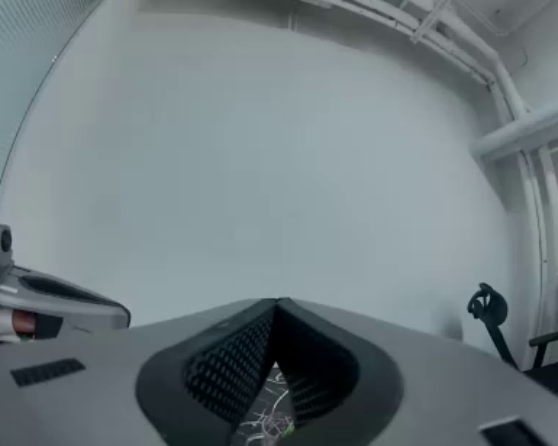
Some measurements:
Which is farther from the spot the photo was taken from, the spot at <403, 48> or the spot at <355, 141>?
Answer: the spot at <403, 48>
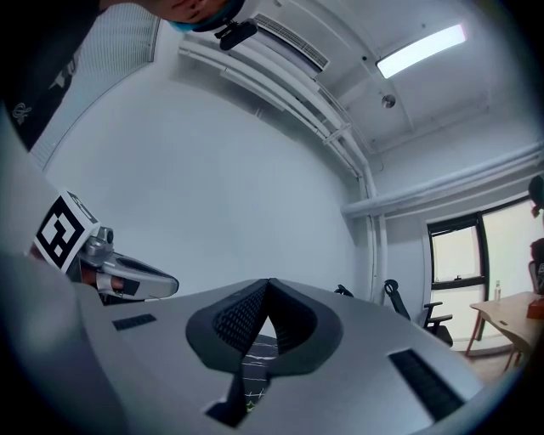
Which is farther from the spot the photo was taken from, the spot at <310, 244> or the spot at <195, 159>?
Answer: the spot at <310, 244>
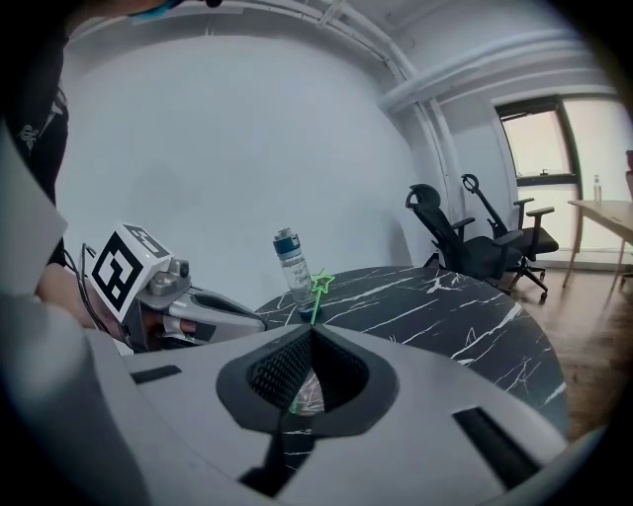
Which is farther from the spot the photo was taken from, the spot at <293, 289> or the spot at <330, 154>?
Answer: the spot at <330, 154>
